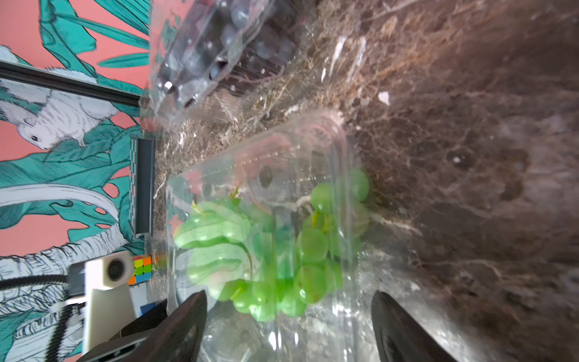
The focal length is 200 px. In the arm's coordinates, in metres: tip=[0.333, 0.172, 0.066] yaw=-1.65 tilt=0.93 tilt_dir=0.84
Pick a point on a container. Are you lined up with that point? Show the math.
Container: at (224, 44)
Spot straight below the gripper: (347, 273)
Gap right in the image ≈ -0.039 m
Gap up in the image ≈ 0.127 m
Image right, in the arm's axes = (cos(yaw), sin(yaw)) = (cos(-1.65), sin(-1.65)) = (-0.079, -0.997)
Image up, in the arm's axes = (-sin(yaw), cos(yaw)) = (0.997, -0.079)
Move = gap right × image right + gap up × image up = -0.039 × (-0.079, -0.997) + 0.127 × (0.997, -0.079) = (0.130, 0.029) m
Goal = tip + move = (0.333, 0.172) + (0.130, 0.029) = (0.463, 0.201) m
Distance to move = √(0.130² + 0.029²) = 0.133 m
Lined up (within 0.02 m)? 0.133 ≥ 0.02, so no
